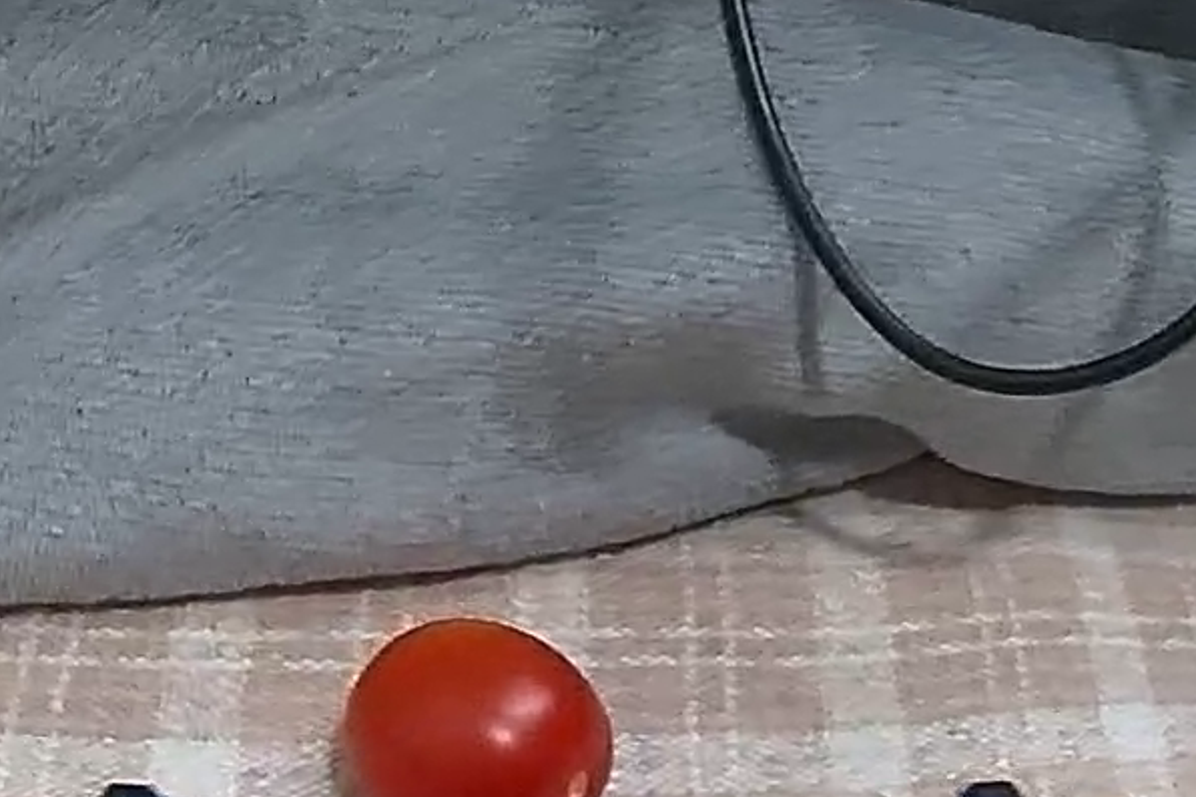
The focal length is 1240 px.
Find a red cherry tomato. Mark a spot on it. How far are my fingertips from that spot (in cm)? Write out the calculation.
Where the fingertips would meet: at (561, 795), depth ≈ 13.1 cm
Red cherry tomato: at (478, 743), depth ≈ 14.0 cm
Ahead = object depth − fingertip depth = 14.0 − 13.1 = 0.9 cm
Right of the fingertips ≈ -0.9 cm
Down from the fingertips ≈ -0.4 cm
Total distance = √(ahead² + right² + down²) = √(0.9² + (-0.9)² + (-0.4)²) = 1.3 cm
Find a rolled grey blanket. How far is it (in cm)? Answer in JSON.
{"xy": [388, 245], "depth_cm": 16.3}
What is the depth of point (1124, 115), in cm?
17.4
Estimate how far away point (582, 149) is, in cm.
16.5
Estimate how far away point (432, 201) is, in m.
0.163
